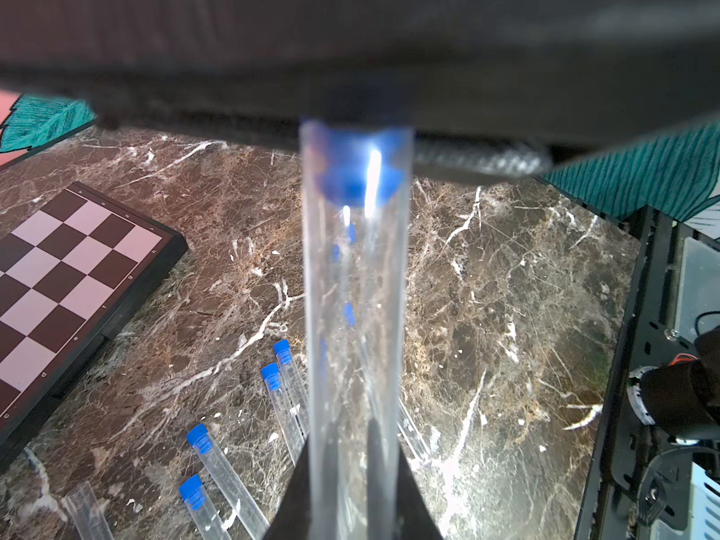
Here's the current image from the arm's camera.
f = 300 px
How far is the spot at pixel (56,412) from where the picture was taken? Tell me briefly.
It's about 25.3 cm away.
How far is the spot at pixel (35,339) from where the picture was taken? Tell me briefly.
It's about 25.0 cm away.
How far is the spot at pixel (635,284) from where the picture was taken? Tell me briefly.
It's about 42.1 cm away.
